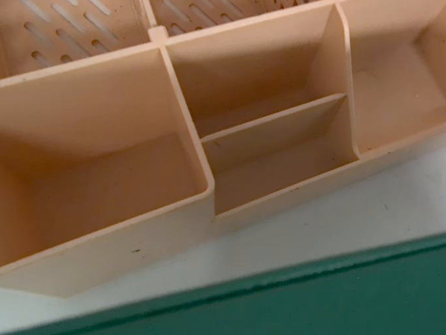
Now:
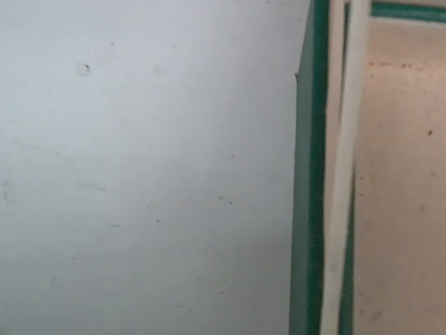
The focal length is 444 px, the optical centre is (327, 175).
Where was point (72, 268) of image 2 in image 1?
out of view
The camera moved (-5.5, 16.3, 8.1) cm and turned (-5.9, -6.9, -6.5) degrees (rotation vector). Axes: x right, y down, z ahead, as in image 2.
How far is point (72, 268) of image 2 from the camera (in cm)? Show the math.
Match in image 1: out of view, so can't triangulate
Estimated depth ≈ 13.0 cm
